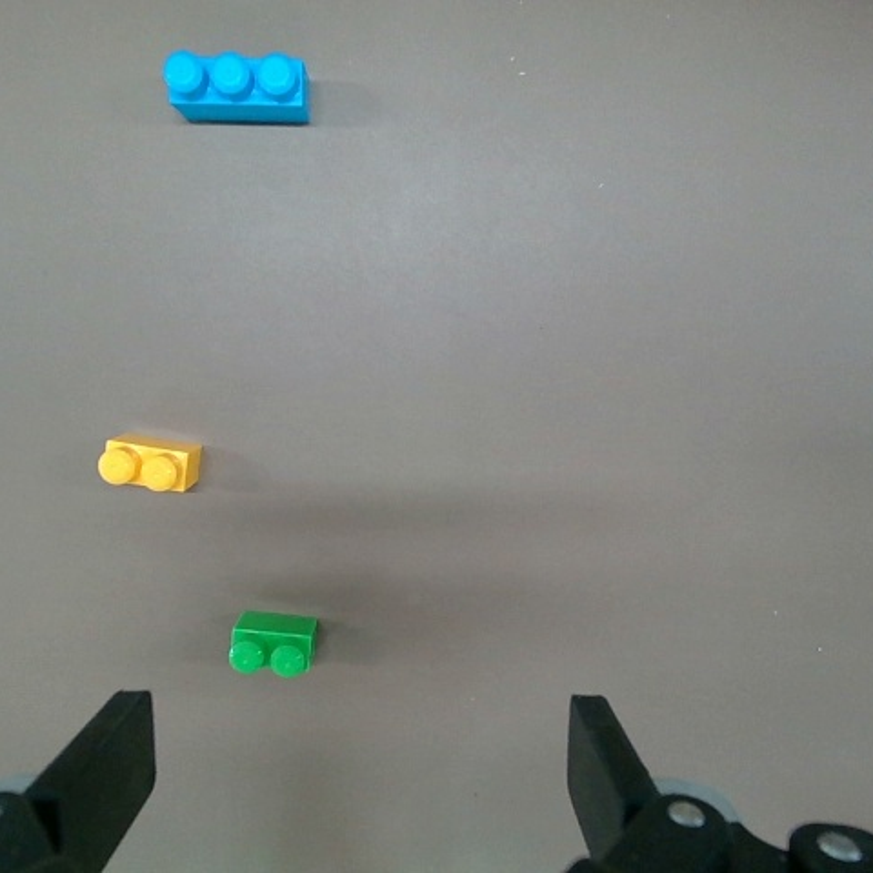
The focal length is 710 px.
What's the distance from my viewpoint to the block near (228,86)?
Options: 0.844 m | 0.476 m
0.476 m
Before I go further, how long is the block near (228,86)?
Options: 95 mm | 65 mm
95 mm
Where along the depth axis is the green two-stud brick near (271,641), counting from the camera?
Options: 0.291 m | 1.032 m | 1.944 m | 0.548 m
0.548 m
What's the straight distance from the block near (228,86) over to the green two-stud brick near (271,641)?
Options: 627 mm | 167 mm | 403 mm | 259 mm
403 mm
